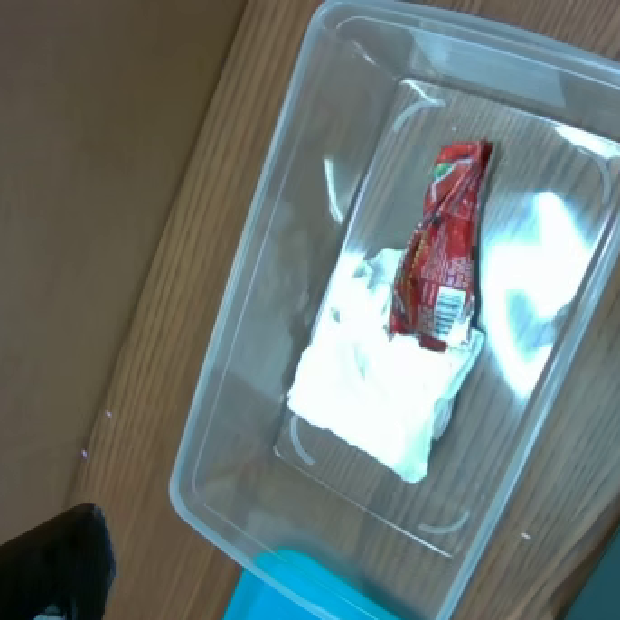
Prompt: Tell me whether the red wrapper at [436, 291] is left or right of the end effector.
Response: right

Prompt: lateral delta fingertips to the white napkin at [376, 387]
Roughly is fine.
Response: left by 10 millimeters

Prompt: How far is the red wrapper at [436, 291] from me, looking through this camera? Roughly is fine.
Response: about 353 millimeters

